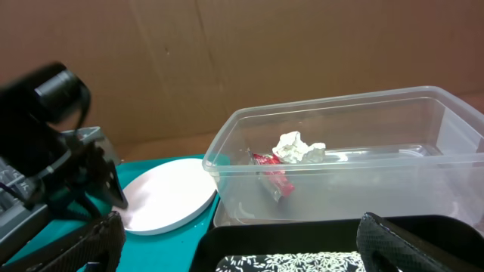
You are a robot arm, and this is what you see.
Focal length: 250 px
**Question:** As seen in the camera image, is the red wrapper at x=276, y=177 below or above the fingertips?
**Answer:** above

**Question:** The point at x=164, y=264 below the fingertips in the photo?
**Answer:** yes

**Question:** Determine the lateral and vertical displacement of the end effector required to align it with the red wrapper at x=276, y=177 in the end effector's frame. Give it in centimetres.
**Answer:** right by 4.1cm, then down by 8.9cm

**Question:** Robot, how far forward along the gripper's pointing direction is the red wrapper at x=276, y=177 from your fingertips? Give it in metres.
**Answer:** 0.163m

